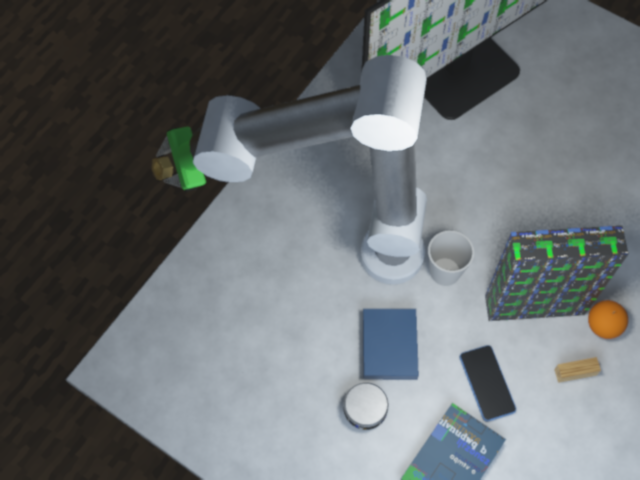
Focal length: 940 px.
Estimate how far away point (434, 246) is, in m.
1.854
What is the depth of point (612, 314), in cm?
179.4
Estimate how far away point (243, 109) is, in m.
1.524
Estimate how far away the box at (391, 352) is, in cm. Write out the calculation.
True size ≈ 13.9 cm
Endpoints: (391, 309), (391, 379)
Size in pixels = 379 - 309 = 70 px
Depth = focal length × true size / size in pixels = 940 × 13.9 / 70 = 186.7 cm
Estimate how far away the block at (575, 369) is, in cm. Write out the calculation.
True size ≈ 8.5 cm
Endpoints: (555, 374), (599, 365)
Size in pixels = √((599 - 555)² + (374 - 365)²) = 45 px
Depth = focal length × true size / size in pixels = 940 × 8.5 / 45 = 177.6 cm
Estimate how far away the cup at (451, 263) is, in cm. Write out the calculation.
True size ≈ 10.5 cm
Endpoints: (451, 231), (451, 284)
Size in pixels = 284 - 231 = 53 px
Depth = focal length × true size / size in pixels = 940 × 10.5 / 53 = 186.2 cm
